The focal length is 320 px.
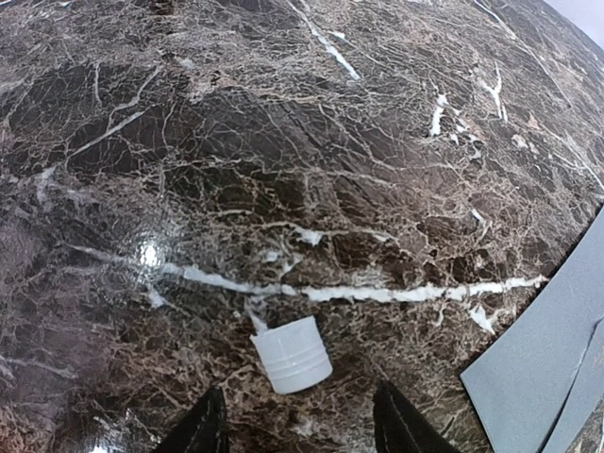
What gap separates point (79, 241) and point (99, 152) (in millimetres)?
46

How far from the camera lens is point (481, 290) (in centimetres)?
14.5

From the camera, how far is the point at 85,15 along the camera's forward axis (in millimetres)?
167

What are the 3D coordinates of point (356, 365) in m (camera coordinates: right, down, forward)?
(0.026, 0.057, 0.126)

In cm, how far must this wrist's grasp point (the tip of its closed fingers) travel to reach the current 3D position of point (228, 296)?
5.3

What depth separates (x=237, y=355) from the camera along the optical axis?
12.1 centimetres

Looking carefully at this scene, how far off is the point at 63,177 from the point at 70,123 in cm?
3.4

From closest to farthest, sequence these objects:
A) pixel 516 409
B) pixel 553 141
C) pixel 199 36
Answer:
pixel 516 409 → pixel 199 36 → pixel 553 141

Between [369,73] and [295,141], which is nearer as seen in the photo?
[295,141]

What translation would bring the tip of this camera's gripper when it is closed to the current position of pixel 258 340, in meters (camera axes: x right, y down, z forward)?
(-0.015, -0.015, 0.016)

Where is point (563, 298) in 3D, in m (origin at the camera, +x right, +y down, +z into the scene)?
(0.166, 0.043, 0.148)

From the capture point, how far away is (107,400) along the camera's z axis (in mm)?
106

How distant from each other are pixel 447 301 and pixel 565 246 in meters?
0.113

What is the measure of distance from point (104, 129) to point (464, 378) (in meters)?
0.216

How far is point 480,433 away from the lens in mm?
121

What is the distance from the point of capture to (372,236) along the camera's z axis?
0.145 m

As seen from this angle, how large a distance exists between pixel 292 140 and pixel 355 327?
0.092 m

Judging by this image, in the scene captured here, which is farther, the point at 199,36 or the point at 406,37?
the point at 406,37

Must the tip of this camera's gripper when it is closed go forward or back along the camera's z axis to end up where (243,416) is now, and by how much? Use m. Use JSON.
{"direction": "forward", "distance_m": 0.021}

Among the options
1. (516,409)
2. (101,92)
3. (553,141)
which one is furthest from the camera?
(553,141)

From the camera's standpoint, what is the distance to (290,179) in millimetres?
147

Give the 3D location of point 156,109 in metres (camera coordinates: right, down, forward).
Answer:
(-0.071, -0.061, 0.150)

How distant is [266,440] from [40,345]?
107 mm

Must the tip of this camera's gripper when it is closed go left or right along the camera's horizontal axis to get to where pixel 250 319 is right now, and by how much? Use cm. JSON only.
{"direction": "left", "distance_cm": 2.0}

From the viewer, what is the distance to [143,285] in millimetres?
124

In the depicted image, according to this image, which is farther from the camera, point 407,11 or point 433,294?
point 407,11

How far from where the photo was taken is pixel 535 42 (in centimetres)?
24.4
